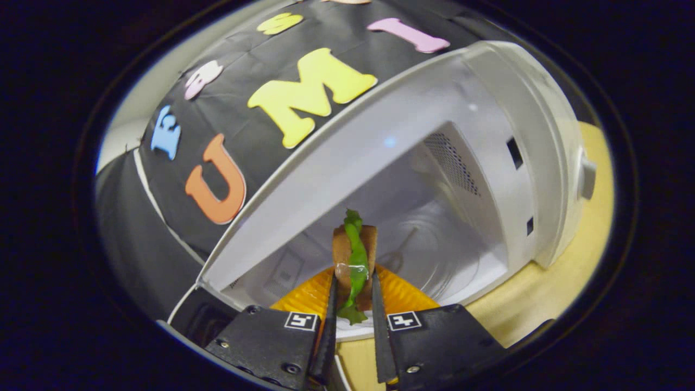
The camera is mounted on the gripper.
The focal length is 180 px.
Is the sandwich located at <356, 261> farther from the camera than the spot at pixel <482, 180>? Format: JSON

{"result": true}

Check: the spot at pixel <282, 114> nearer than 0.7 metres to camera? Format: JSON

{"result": true}

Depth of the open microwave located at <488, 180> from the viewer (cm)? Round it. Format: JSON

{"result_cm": 8}

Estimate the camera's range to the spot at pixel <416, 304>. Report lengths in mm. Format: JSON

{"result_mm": 78}

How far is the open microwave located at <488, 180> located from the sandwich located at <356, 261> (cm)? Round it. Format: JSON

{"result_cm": 11}

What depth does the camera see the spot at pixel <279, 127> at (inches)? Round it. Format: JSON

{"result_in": 19}

